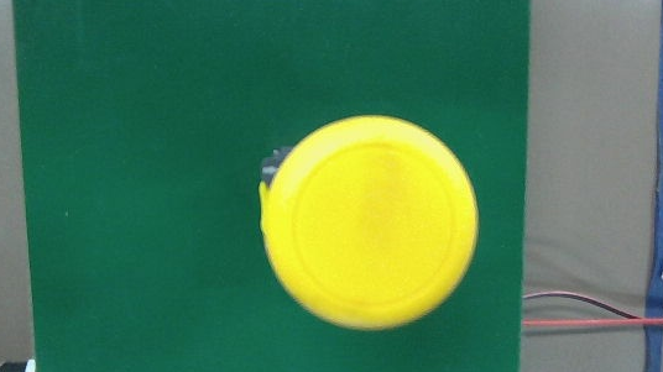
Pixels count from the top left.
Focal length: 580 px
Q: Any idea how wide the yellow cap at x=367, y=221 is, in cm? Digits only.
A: 5.2
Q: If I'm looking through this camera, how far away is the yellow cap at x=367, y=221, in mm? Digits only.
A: 135
